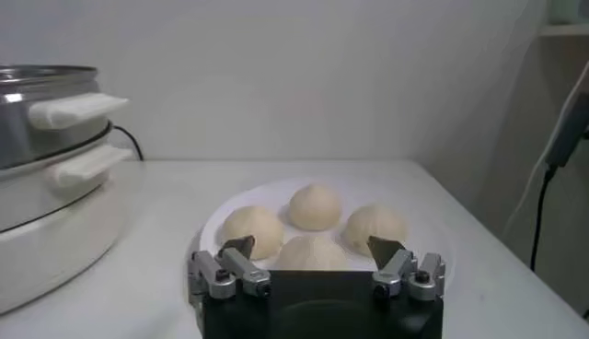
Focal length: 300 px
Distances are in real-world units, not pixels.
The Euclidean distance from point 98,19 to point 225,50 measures 9.3 in.
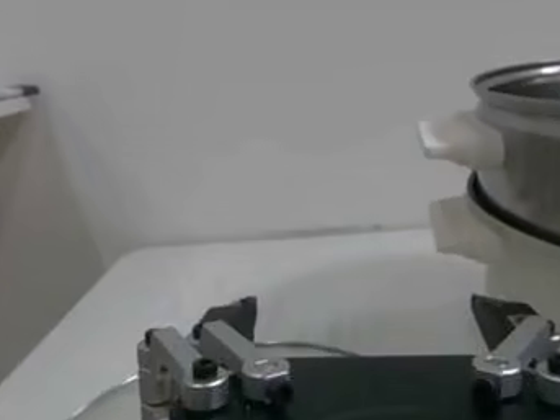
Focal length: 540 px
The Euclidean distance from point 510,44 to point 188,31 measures 14.9 in.
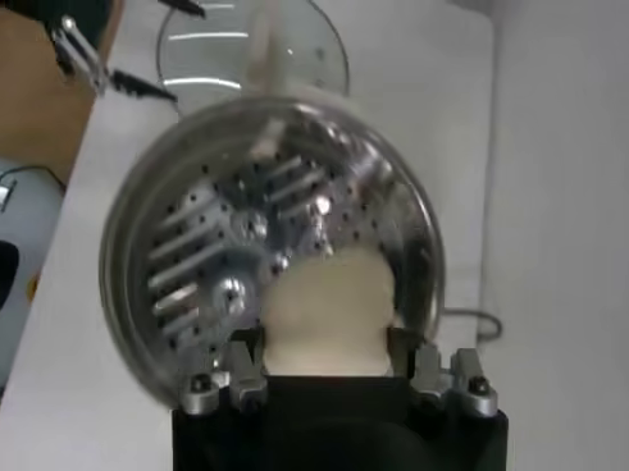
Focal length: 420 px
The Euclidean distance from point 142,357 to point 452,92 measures 23.7 in.
